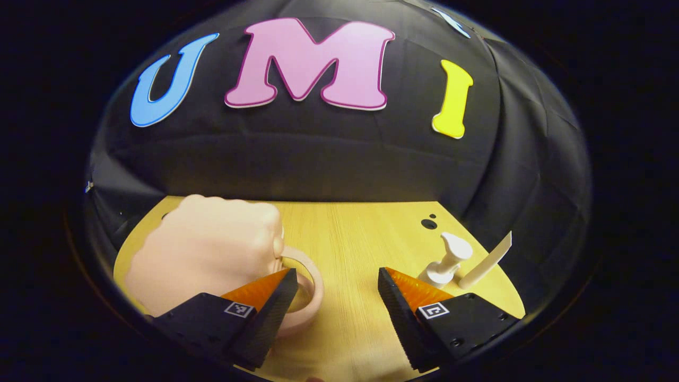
- Is the surface at 366,72 or the surface at 362,153 the nearer one?
- The surface at 366,72.
- Is the surface at 401,289 or the surface at 424,140 the nearer one?
- The surface at 401,289.
- Is the surface at 279,286 or the surface at 325,120 the nearer one?
- The surface at 279,286.
- I want to know how far the surface at 393,255 is from the camera.
- Approximately 36.5cm.
- Between the surface at 401,289 and the surface at 366,72, what's the distance?
- Approximately 42.9cm.
